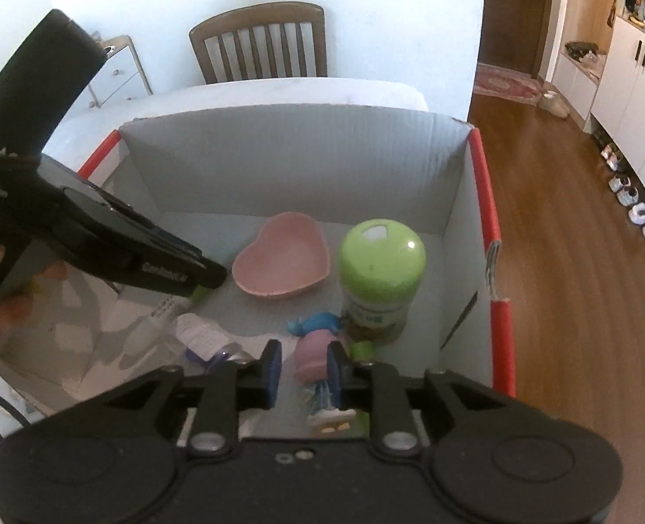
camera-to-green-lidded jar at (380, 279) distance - 6 inches
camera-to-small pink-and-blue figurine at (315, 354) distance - 7 inches
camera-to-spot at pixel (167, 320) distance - 9 inches
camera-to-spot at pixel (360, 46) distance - 37 inches
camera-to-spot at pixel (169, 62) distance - 40 inches
